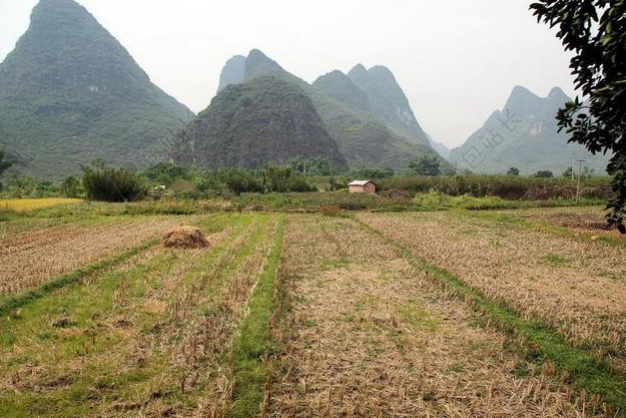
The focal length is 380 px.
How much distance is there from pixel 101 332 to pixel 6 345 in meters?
1.19

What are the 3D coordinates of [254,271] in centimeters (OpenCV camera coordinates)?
(-148, 159, 968)

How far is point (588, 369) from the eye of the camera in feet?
16.0

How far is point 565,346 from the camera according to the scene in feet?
17.9

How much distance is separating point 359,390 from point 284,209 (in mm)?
23824

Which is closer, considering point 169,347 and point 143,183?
point 169,347

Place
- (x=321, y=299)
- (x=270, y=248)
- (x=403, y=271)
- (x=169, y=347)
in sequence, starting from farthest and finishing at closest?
1. (x=270, y=248)
2. (x=403, y=271)
3. (x=321, y=299)
4. (x=169, y=347)

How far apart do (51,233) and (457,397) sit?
16864mm

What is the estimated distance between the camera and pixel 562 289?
8.47 metres

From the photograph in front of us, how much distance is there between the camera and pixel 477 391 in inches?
176

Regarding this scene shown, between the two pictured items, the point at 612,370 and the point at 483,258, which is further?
the point at 483,258

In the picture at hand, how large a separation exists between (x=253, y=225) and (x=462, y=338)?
14.0 metres

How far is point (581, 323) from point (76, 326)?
8.35m

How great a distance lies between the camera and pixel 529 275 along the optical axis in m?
9.64

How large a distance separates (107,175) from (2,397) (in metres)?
33.5

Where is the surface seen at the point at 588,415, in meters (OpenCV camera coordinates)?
(2.94, 2.21, 4.08)

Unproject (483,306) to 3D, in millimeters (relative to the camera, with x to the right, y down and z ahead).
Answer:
(3174, 1820, 7117)

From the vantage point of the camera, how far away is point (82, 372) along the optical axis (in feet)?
15.5

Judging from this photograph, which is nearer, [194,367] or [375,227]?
[194,367]

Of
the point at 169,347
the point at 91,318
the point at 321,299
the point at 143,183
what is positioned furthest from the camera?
the point at 143,183

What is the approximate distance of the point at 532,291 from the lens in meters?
8.23

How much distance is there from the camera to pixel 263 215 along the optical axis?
78.2 feet

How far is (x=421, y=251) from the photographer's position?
1234 centimetres
